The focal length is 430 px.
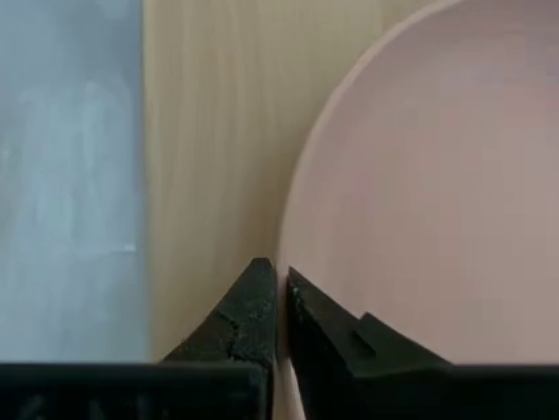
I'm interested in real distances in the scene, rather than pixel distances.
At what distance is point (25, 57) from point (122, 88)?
0.211 feet

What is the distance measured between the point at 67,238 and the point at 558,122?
24.7cm

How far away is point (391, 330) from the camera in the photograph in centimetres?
7.2

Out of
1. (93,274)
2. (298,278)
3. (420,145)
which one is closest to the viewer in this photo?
(298,278)

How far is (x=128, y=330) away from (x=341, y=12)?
8.13 inches

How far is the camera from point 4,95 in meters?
0.250

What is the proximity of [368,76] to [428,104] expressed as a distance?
2.8 cm

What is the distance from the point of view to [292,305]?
87mm

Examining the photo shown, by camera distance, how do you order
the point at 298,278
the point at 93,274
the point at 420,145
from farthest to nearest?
the point at 93,274
the point at 420,145
the point at 298,278

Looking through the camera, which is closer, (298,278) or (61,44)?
(298,278)

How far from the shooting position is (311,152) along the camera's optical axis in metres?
0.113

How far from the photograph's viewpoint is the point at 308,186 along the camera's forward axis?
0.379 ft

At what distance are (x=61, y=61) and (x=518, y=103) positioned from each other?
0.258m

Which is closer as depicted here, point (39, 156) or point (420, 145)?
point (420, 145)

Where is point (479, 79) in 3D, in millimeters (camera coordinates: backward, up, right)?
(-145, 42, 64)

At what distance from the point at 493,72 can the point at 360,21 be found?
0.049 m

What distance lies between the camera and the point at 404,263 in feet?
0.448

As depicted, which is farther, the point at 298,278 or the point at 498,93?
the point at 498,93

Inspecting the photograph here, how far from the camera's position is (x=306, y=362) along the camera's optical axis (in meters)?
0.080

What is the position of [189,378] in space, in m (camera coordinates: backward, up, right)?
(-0.035, -0.014, -0.008)

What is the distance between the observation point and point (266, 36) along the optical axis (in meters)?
0.148

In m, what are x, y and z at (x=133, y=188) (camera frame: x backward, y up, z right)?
(-0.268, 0.014, -0.095)

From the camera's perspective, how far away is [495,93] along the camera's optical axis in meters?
0.148
